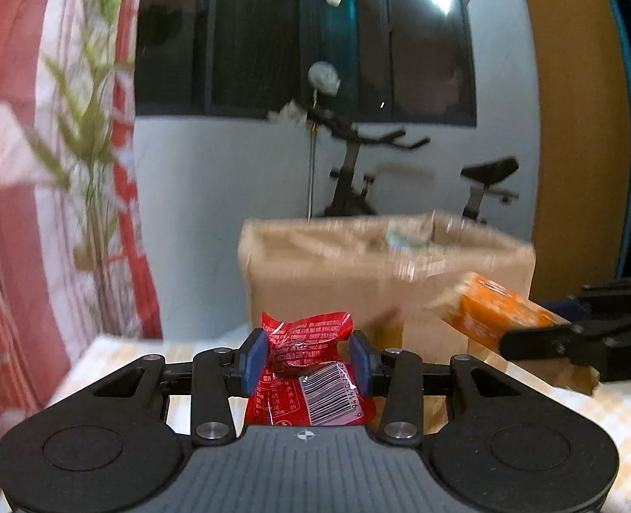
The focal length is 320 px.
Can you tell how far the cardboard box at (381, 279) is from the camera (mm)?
Measured from the camera, the cardboard box at (381, 279) is 243mm away.
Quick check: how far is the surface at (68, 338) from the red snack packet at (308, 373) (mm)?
The real-world distance between the surface at (68, 338) and the red snack packet at (308, 373) is approximately 534mm.
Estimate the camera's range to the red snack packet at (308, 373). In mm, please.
From the lens, the red snack packet at (308, 373) is about 139mm away.
